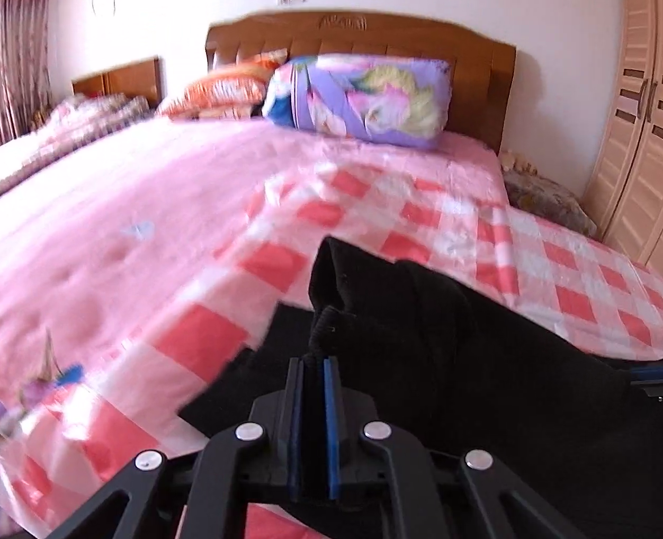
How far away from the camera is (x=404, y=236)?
0.397 m

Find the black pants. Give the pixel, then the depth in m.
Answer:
(476,353), 0.191 m

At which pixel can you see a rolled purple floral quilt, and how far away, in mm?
(360, 99), 1020 mm

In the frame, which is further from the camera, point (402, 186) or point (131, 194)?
point (131, 194)

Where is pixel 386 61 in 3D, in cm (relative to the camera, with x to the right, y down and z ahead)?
(21.7, -79.4, 105.3)

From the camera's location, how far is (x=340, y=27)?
4.491ft

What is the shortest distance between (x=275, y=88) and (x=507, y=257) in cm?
109.5

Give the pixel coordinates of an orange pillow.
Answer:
(222, 89)

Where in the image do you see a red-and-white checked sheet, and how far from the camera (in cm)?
(556, 269), 37.2 cm

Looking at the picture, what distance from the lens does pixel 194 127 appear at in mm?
1174

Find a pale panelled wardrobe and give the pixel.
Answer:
(656, 115)

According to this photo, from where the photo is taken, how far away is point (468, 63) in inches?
48.81

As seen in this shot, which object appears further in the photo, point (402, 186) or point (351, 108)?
point (351, 108)

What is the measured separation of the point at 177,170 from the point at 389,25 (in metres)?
1.307

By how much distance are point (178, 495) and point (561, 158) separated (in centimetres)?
198.0

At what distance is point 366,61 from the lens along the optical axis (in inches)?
41.34

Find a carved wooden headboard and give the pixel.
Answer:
[370, 41]

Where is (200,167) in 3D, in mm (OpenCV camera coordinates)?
(-347, -278, 796)

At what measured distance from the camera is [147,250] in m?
0.499

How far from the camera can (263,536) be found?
0.443 ft

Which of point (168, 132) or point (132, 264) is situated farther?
point (168, 132)

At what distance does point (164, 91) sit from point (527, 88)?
2.430m

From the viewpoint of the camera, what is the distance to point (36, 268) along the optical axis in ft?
1.404
